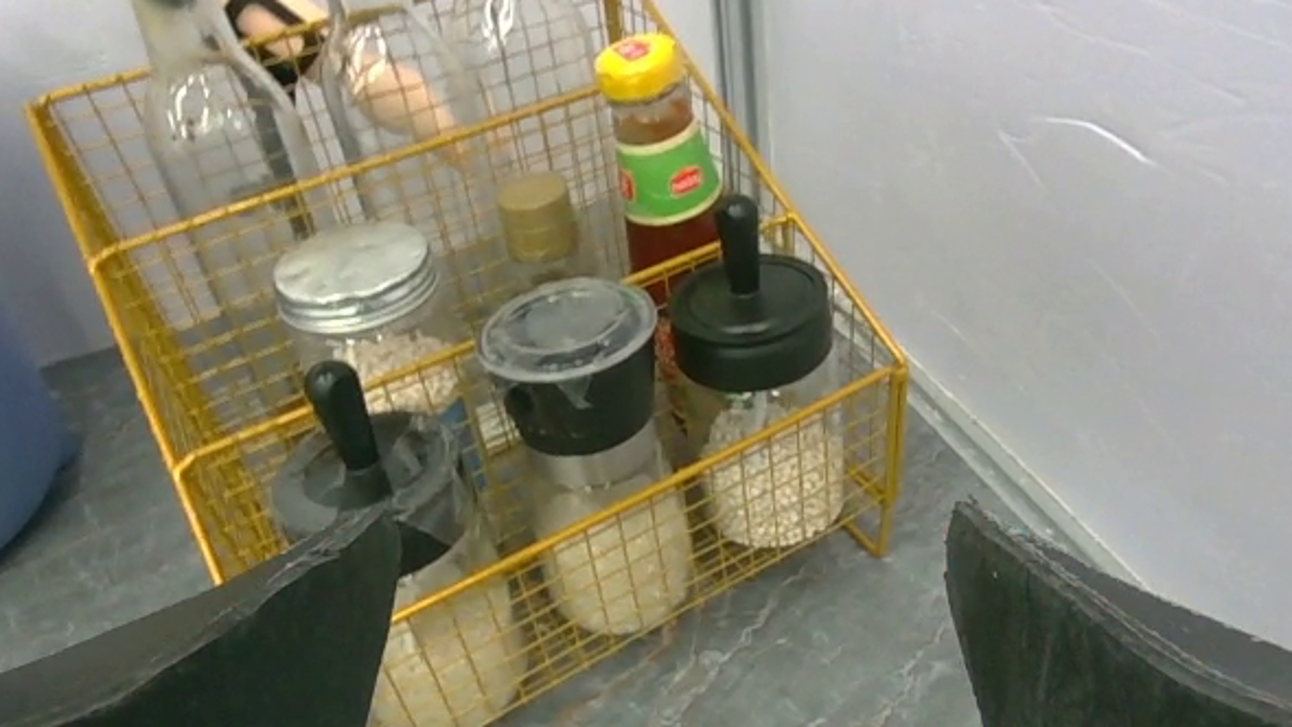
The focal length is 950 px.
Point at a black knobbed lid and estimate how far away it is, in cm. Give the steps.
Pixel: (747, 307)
Edge pixels: (680, 369), (798, 258)
Apparent span = √((798 - 680)² + (369 - 258)²) = 162 px
Real span ≈ 6.3 cm
Depth = focal length × real span / apparent span = 950 × 6.3 / 162 = 36.9 cm
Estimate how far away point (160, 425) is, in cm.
31.4
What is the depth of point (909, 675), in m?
0.400
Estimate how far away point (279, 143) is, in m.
0.368
